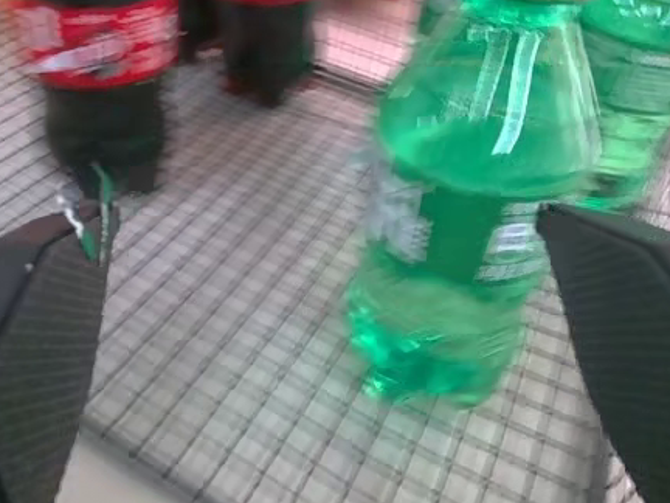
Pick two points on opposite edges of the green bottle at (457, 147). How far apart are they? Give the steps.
Physical span ≈ 5.8 cm
Edge pixels: (376, 134), (590, 170)
Apparent span = √((590 − 376)² + (170 − 134)²) = 217 px
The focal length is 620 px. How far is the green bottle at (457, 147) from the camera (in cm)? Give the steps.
Distance = focal length × physical span ÷ apparent span = 620 × 5.8 ÷ 217 = 16.6 cm
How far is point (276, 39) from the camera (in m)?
0.333
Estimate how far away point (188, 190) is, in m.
0.306
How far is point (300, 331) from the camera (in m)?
0.244
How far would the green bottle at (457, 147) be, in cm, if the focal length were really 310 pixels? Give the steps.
Distance = focal length × physical span ÷ apparent span = 310 × 5.8 ÷ 217 = 8.3 cm
